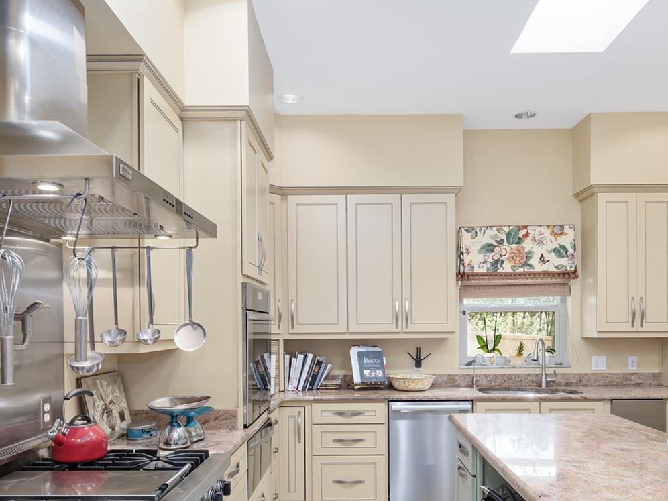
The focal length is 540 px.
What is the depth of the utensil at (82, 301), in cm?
122.4
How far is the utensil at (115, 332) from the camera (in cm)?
208.4
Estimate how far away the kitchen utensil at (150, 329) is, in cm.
208.2
